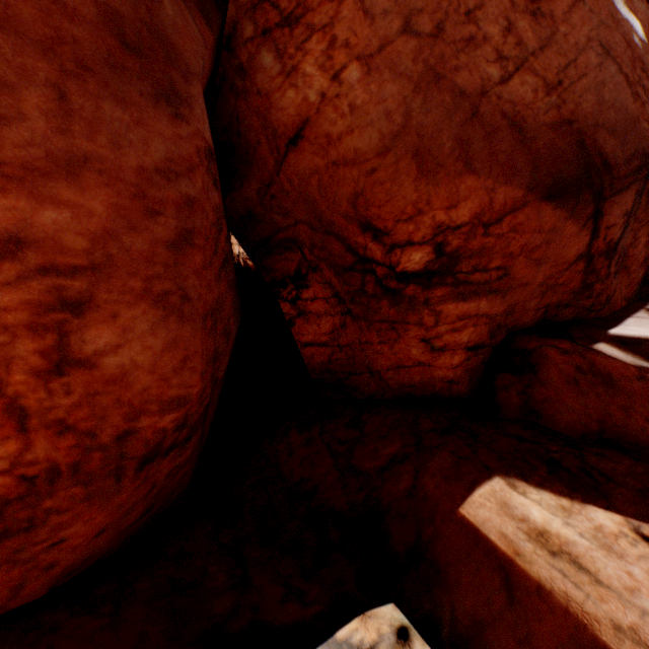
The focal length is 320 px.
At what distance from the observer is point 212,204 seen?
4.00 metres

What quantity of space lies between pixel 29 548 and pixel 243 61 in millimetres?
7047

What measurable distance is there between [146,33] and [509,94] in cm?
518

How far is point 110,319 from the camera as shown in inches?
115

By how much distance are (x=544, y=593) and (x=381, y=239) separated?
5172 mm

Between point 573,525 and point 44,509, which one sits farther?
point 573,525

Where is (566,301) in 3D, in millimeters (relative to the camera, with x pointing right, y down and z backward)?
(5211, -492, -6992)

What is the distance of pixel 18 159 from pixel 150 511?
13.3 feet

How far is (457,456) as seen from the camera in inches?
209

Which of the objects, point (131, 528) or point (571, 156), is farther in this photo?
point (571, 156)

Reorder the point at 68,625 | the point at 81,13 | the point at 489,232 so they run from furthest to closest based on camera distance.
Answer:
the point at 489,232, the point at 68,625, the point at 81,13

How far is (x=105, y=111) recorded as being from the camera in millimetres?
2756

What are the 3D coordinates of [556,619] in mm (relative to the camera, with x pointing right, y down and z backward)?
(2499, 3177, -3500)

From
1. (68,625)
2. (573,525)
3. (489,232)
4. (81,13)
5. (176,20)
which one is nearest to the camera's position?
(81,13)

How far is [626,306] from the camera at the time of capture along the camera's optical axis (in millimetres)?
7469

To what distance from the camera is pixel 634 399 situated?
551 centimetres

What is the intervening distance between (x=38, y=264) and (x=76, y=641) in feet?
10.4

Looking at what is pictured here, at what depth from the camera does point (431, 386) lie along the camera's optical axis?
23.2 feet

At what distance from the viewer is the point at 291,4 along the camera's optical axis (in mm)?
4750

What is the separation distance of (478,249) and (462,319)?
133 cm

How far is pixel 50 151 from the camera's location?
8.14 ft

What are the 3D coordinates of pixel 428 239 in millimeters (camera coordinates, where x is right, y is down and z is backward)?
(1769, -1441, -5523)

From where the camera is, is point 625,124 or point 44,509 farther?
point 625,124
